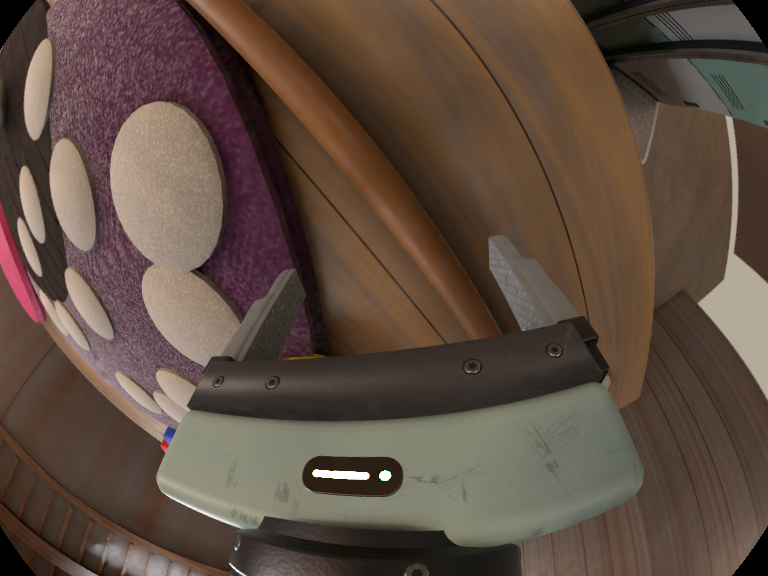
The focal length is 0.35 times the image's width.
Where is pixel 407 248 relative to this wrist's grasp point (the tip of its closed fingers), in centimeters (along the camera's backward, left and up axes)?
(-2.3, -1.1, 1.4)

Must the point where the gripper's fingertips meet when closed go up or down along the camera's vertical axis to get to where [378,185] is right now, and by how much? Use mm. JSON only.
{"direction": "up", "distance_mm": 47}

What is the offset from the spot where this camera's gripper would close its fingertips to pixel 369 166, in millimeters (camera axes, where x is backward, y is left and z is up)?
(8, 12, 57)

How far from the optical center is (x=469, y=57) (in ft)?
0.390

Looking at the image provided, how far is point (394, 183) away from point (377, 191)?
0.037 feet

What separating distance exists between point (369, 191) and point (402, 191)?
0.020m

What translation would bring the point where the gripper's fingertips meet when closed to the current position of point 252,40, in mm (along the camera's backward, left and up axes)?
(54, 81, 132)

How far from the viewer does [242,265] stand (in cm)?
19.6

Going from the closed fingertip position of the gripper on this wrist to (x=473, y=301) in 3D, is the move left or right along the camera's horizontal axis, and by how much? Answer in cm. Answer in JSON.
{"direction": "right", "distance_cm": 6.2}

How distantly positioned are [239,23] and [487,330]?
0.281 m

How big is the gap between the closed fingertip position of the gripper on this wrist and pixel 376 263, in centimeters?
5.7

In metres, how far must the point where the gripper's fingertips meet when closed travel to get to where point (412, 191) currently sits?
0.059

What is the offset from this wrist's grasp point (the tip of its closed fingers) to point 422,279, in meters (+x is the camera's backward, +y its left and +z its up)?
(-0.061, -0.026, -0.005)

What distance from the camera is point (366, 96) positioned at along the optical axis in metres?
0.140

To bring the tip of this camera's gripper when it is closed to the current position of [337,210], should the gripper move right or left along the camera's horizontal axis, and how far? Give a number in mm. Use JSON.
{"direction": "left", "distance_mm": 37}

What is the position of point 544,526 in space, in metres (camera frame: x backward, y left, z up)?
(-0.026, -0.025, -0.038)

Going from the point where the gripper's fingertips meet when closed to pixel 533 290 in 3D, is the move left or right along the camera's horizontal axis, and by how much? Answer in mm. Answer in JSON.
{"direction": "right", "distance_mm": 53}

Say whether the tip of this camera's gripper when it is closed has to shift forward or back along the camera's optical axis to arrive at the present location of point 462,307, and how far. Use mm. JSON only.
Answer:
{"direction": "forward", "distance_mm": 41}

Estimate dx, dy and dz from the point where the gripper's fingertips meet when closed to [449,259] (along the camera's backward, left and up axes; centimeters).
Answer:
(-2.5, -3.9, 0.7)

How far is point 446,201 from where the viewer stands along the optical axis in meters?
0.176
